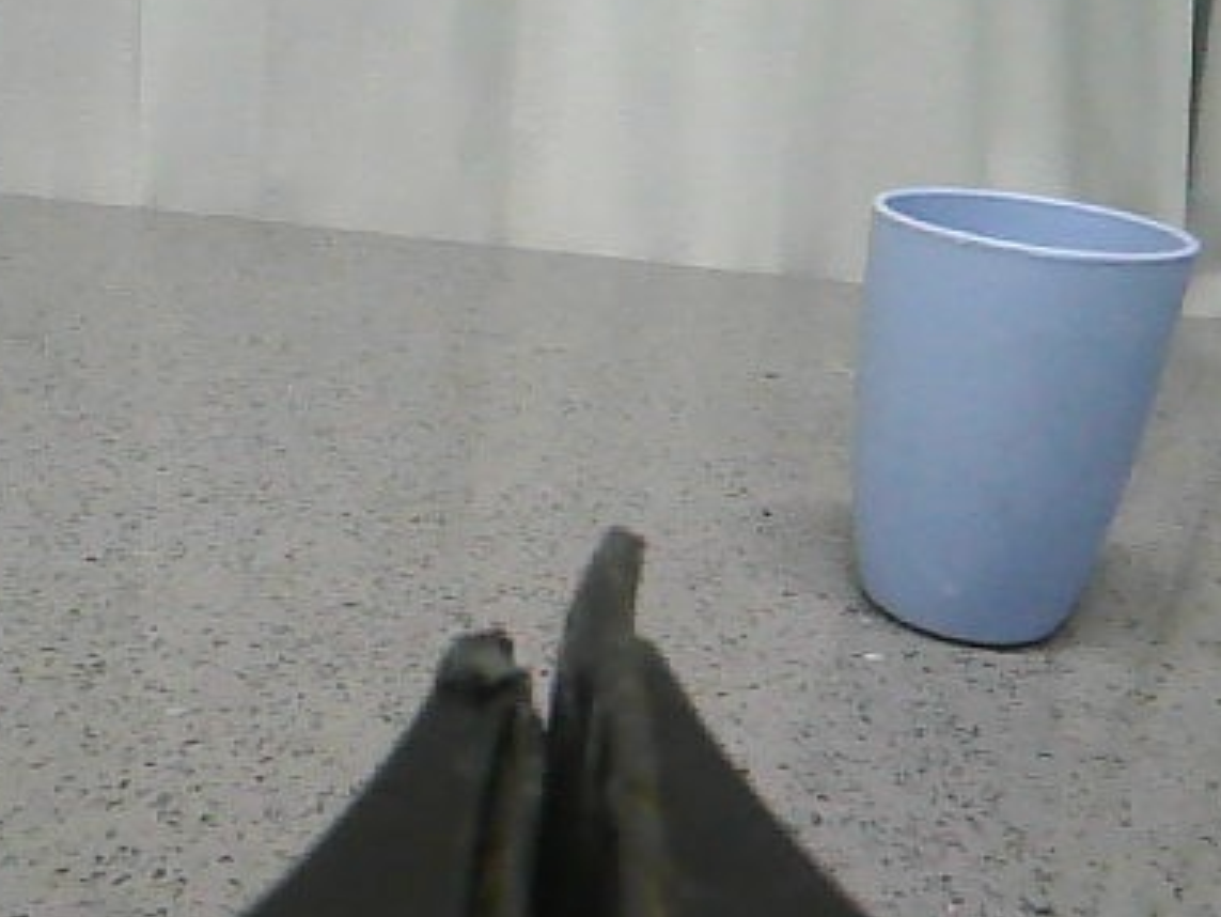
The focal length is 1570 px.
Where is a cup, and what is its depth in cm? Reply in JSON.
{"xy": [1020, 315], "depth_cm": 36.4}
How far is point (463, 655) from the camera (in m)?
0.123
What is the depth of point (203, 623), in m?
0.374
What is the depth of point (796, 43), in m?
0.770
